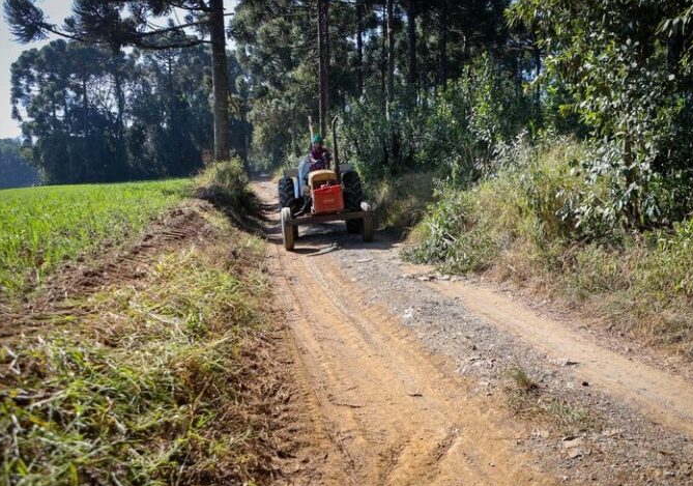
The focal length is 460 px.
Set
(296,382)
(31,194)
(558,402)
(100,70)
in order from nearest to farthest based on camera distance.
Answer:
1. (558,402)
2. (296,382)
3. (31,194)
4. (100,70)

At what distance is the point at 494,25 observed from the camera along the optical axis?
1034 inches

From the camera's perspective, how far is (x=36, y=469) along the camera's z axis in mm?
1907

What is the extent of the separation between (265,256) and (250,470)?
6369 mm

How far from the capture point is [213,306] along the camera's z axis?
14.7ft

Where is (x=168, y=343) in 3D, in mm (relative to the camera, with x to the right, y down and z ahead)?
(-1239, 699, 3251)

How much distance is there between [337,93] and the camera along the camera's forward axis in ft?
102

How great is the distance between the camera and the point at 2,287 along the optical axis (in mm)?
3808

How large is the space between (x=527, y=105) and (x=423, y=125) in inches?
131

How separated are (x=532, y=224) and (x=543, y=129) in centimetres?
479

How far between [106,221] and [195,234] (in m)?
1.34

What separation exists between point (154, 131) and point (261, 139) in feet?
86.0

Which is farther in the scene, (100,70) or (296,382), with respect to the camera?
(100,70)

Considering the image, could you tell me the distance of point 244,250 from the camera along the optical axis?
8641 mm

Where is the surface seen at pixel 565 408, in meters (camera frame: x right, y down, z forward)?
(1.51, 1.14, 3.11)

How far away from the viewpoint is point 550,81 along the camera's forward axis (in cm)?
797

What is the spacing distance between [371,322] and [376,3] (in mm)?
20255

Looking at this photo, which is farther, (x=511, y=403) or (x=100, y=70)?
(x=100, y=70)

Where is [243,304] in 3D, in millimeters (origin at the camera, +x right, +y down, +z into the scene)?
(-1113, 664, 5040)

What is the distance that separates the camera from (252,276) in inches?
268

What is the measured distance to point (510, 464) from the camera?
106 inches

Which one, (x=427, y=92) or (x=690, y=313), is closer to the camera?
(x=690, y=313)

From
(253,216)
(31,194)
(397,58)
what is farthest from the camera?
(397,58)
